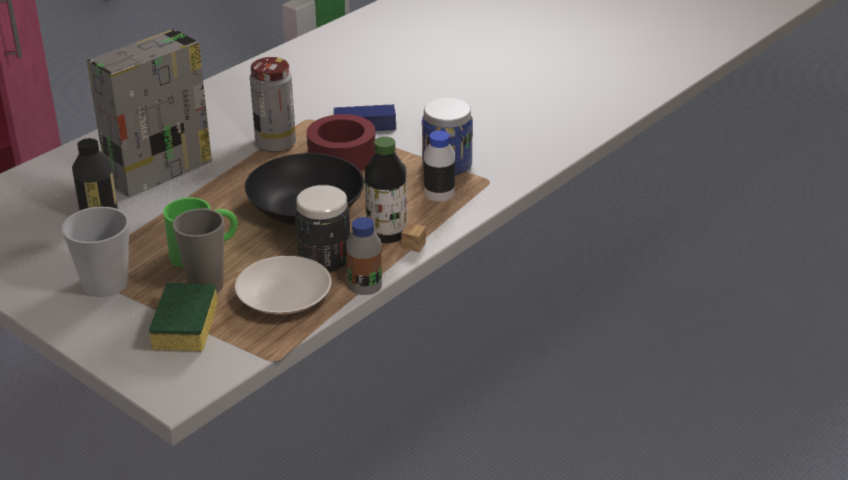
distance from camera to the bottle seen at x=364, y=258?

Roughly 1.82 m from the viewpoint.

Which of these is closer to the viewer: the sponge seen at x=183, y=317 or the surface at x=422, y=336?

The sponge seen at x=183, y=317 is closest.

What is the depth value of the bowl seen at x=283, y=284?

Roughly 1.87 m.

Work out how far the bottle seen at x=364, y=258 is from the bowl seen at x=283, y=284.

Looks like 0.13 m.

